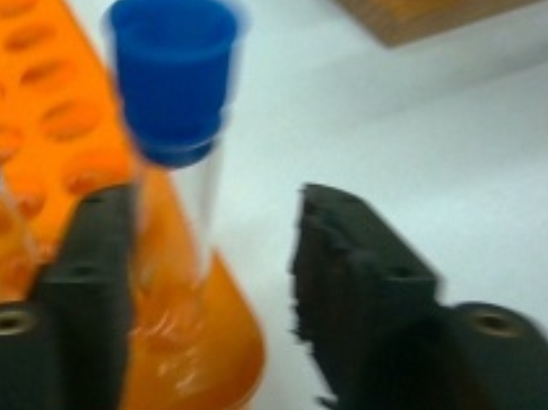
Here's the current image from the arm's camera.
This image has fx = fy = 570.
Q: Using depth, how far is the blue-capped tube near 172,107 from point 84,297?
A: It comes to 2.7 cm.
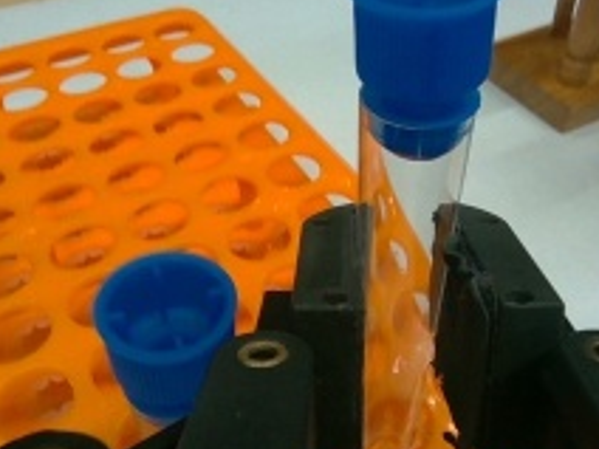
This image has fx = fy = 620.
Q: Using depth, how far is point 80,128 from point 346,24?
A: It comes to 20.4 cm.
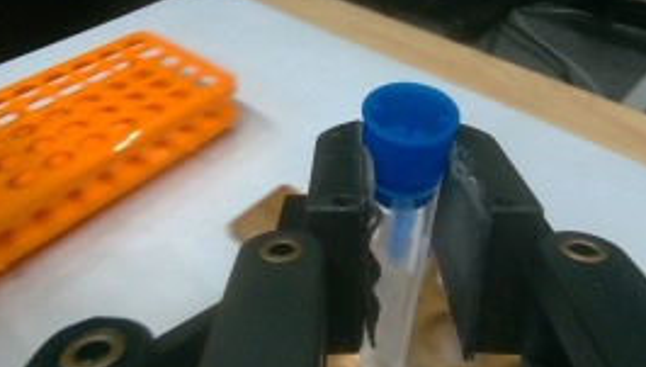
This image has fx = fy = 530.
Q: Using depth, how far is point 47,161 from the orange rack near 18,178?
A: It comes to 1.8 cm.
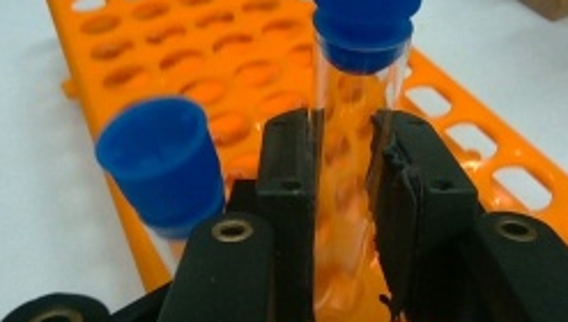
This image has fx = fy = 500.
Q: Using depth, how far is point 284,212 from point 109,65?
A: It comes to 14.7 cm.
